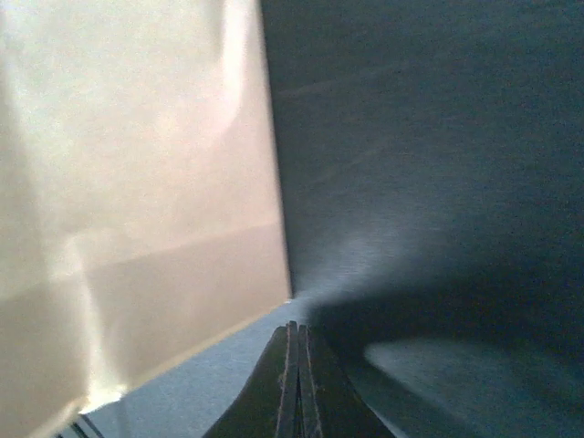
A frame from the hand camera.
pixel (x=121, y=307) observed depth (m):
0.06
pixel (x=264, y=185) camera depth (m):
0.09
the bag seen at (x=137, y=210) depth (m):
0.07
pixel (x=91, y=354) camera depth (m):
0.06
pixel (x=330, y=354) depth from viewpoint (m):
0.07
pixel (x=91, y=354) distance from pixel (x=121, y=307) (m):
0.01
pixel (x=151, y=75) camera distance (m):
0.07
